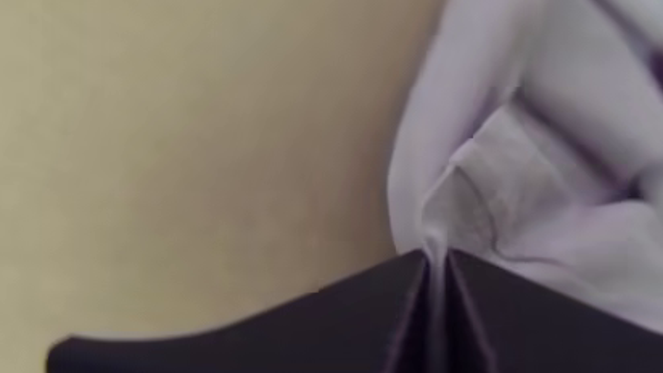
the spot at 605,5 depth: 224mm
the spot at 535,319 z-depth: 61mm
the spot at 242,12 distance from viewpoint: 205mm
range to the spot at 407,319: 67mm
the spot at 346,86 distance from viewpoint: 201mm
